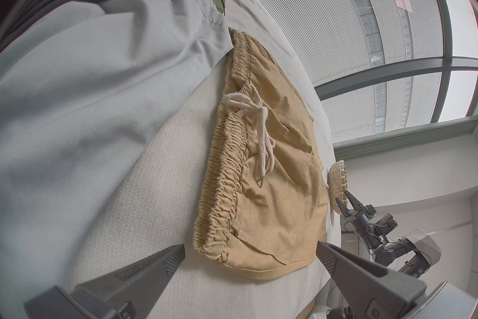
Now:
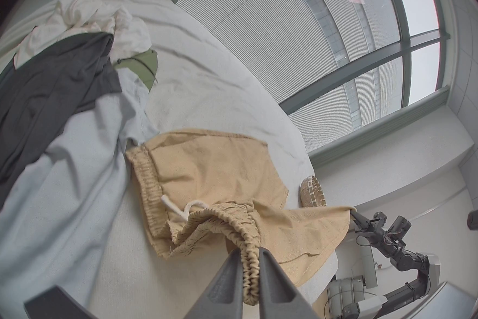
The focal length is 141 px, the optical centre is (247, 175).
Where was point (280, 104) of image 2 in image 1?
[314, 87]
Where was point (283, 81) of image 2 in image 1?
[322, 65]
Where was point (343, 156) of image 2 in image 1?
[364, 156]
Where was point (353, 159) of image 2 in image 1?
[373, 161]
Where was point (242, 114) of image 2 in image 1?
[291, 79]
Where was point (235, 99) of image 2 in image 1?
[286, 63]
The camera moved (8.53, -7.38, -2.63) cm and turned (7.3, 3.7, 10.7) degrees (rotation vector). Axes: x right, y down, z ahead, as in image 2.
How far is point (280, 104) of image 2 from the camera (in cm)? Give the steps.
Match in image 1: (314, 87)
Lens distortion: too large to triangulate
Depth by eye ≈ 141.3 cm
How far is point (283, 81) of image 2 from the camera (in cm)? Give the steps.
Match in image 1: (322, 65)
Lens distortion: too large to triangulate
Depth by eye ≈ 117.2 cm
